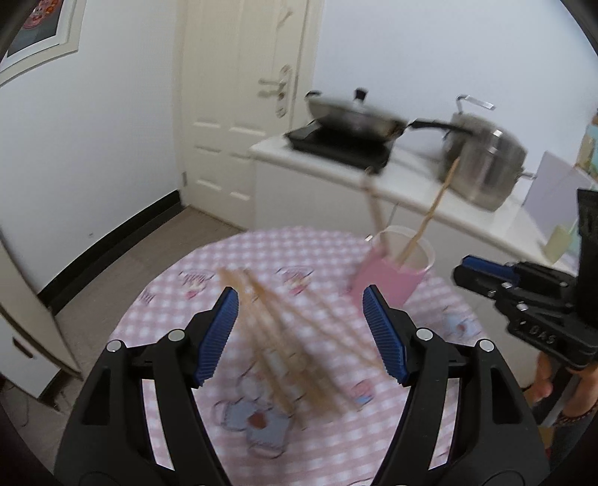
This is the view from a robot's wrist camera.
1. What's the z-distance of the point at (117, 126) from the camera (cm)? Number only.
92.2
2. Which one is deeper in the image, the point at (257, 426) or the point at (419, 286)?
point at (419, 286)
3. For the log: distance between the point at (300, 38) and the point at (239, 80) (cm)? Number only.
38.6
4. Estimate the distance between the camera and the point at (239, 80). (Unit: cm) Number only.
96.5
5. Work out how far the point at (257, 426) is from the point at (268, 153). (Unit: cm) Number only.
56.9
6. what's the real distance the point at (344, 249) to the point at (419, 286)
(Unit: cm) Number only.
15.3
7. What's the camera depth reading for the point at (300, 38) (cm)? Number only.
74.1
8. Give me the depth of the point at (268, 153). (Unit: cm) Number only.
57.2
